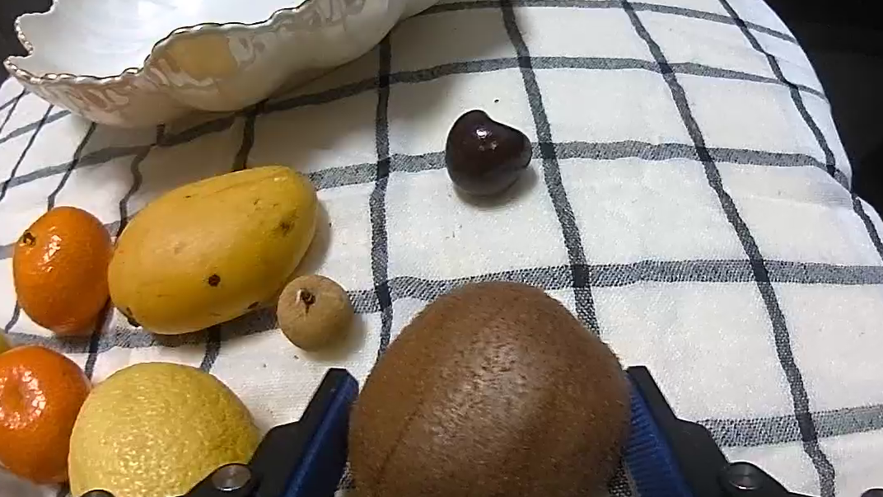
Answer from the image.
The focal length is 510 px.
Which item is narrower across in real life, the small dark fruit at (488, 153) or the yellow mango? small dark fruit
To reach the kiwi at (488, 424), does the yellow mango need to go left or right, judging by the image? right
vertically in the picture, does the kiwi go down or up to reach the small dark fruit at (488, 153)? up
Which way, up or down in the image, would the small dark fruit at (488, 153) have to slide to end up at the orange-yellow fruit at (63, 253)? down
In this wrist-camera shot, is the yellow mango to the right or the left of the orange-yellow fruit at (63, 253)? right
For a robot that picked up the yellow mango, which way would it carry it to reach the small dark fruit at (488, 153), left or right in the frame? right
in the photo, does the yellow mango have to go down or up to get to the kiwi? down
